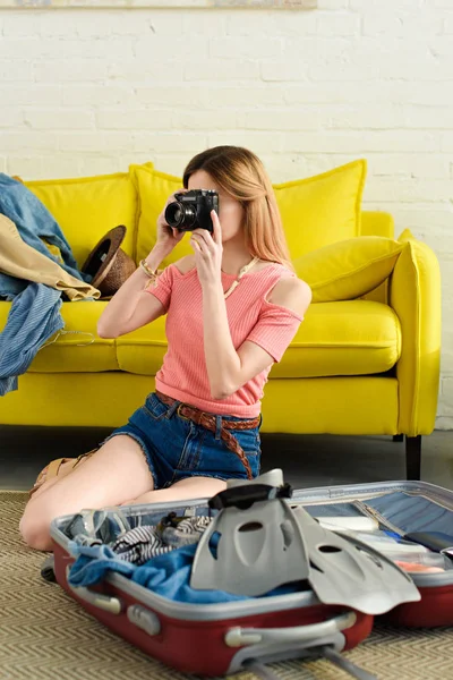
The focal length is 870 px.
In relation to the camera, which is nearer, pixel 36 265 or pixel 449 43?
pixel 36 265

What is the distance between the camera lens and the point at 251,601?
1079 millimetres

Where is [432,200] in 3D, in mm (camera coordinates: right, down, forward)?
(721, -490, 3066)

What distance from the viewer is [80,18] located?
3109 mm

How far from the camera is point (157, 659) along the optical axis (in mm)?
1150

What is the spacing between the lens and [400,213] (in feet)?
10.1

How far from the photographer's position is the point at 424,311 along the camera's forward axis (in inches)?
85.4

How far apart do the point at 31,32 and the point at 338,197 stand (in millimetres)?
1305

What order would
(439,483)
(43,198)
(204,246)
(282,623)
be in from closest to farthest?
(282,623) → (204,246) → (439,483) → (43,198)

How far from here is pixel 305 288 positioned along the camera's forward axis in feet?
5.45

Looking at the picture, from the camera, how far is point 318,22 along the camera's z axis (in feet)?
9.98

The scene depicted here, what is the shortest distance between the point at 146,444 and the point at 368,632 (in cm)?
63

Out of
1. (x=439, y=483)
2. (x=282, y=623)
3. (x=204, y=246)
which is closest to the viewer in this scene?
(x=282, y=623)

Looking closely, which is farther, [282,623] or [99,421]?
[99,421]

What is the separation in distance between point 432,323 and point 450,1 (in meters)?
1.41

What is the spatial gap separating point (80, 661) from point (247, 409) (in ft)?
1.98

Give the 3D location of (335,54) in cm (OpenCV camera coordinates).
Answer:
(38, -99, 305)

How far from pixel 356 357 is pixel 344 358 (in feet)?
0.09

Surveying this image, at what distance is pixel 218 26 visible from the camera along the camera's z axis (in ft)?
10.1

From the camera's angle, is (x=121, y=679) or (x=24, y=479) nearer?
(x=121, y=679)

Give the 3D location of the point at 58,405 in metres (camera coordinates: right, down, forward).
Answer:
(-0.44, 0.17, 2.27)

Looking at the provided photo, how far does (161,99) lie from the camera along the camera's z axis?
10.3 ft

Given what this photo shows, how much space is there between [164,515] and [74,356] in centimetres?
83
